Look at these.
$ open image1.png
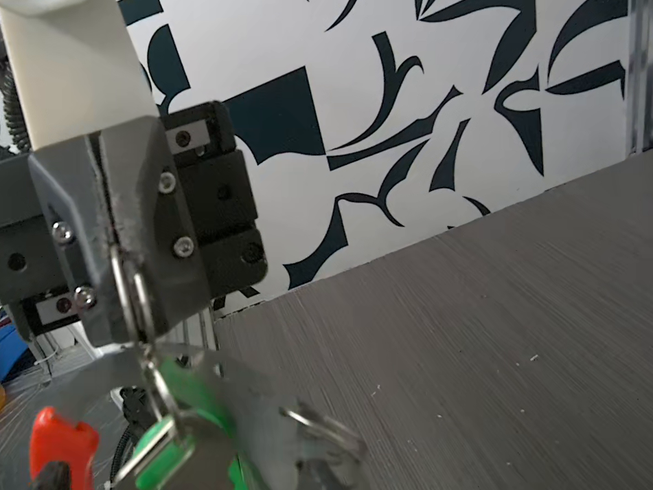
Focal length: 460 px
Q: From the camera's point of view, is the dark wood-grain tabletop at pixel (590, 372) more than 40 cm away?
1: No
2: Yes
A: 2
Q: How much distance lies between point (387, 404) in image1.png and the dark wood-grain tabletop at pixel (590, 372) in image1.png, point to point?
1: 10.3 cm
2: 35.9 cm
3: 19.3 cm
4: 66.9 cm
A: 3
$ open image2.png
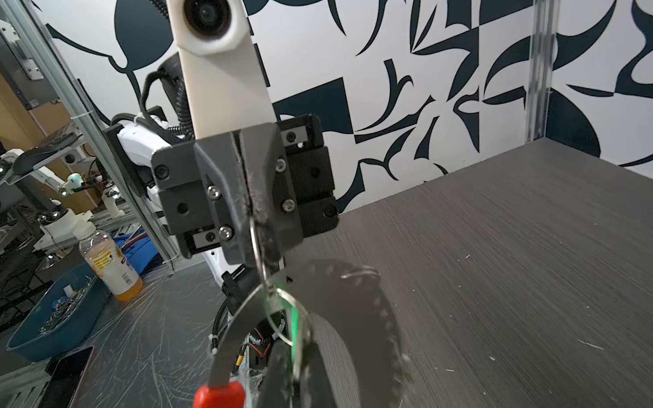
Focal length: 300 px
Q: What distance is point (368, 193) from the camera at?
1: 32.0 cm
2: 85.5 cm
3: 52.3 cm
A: 2
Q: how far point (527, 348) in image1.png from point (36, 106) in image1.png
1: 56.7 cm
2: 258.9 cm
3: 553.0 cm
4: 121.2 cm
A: 1
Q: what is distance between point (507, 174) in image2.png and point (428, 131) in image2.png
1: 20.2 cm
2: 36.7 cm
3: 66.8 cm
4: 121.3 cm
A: 1
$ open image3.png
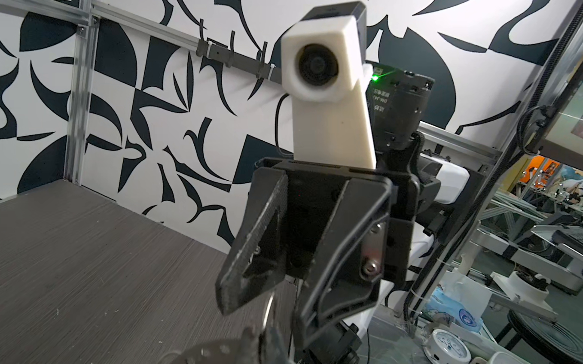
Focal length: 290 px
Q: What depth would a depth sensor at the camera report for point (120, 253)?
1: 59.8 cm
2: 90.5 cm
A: 1
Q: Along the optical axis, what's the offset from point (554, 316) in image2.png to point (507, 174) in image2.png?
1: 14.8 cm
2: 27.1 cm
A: 2
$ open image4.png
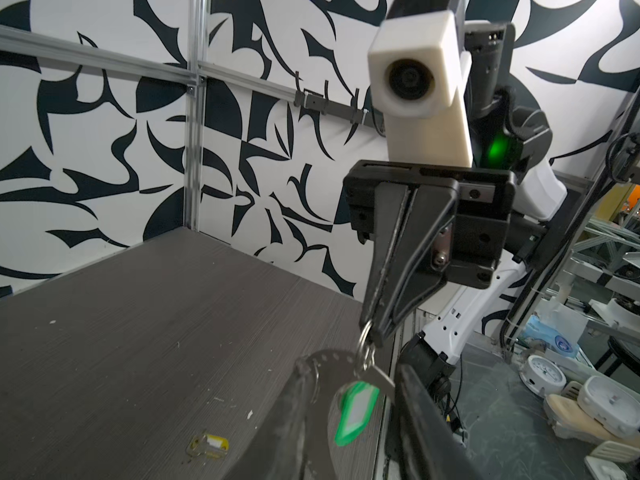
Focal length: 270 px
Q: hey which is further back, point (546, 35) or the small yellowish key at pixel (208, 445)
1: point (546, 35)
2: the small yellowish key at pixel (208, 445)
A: 1
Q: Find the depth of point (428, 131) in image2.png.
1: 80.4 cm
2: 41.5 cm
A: 1
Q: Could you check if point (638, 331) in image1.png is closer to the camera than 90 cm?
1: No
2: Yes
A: 2
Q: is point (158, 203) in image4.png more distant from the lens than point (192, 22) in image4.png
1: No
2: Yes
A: 2
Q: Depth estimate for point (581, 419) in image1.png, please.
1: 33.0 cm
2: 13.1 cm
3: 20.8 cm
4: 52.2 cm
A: 4
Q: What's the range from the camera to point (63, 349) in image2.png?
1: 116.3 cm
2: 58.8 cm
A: 2
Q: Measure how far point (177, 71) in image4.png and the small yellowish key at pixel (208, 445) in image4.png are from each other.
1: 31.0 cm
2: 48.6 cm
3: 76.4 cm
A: 3
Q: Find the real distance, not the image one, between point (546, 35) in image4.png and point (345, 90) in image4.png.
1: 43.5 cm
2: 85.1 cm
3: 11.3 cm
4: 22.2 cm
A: 1
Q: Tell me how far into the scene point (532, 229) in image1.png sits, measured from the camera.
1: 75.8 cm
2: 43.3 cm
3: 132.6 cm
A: 1
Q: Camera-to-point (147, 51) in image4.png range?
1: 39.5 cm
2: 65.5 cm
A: 2
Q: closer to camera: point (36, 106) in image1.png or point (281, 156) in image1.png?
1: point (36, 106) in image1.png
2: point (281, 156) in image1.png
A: 1
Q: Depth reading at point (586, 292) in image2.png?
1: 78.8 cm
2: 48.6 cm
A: 2
